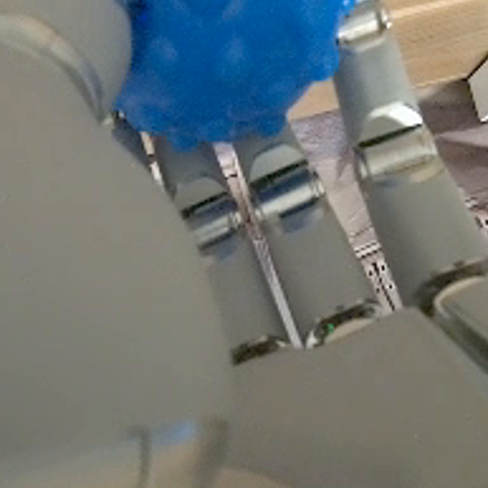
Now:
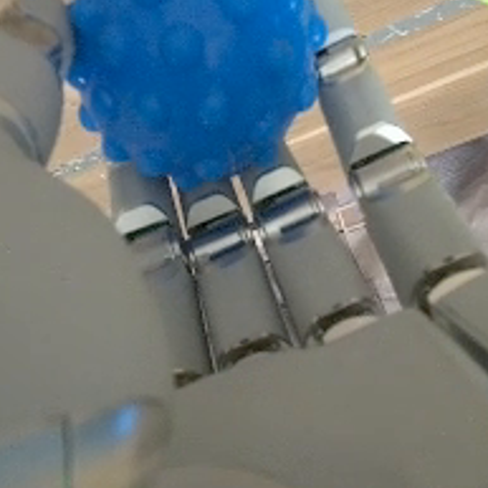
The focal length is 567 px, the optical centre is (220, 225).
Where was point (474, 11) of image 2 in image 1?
out of view
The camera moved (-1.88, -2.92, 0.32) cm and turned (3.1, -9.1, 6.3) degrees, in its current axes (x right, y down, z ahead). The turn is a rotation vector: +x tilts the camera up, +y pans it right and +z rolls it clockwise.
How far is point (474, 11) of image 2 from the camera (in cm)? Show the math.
Same point in image 1: out of view, so can't triangulate
Depth by eye ~ 31.3 cm
